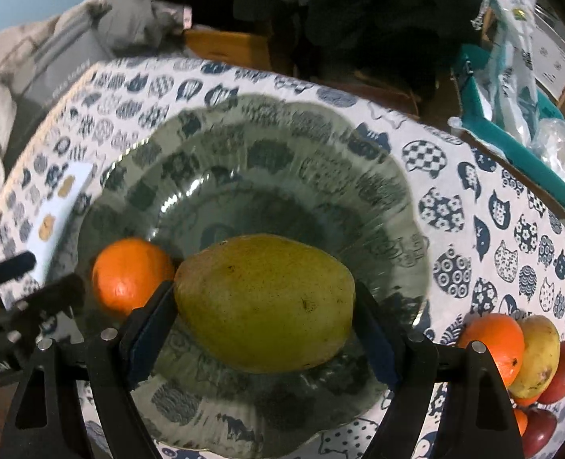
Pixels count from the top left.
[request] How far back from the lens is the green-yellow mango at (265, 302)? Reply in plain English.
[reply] The green-yellow mango at (265, 302) has a depth from the camera of 8.5 cm.
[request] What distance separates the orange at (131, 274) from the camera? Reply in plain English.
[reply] The orange at (131, 274) has a depth from the camera of 13.4 cm.
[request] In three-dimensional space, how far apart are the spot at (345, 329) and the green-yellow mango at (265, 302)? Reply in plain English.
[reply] Measured in 3D, the distance from the spot at (345, 329) to the green-yellow mango at (265, 302) is 3.7 cm.
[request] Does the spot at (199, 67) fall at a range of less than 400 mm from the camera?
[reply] Yes.
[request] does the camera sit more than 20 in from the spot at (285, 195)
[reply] No.
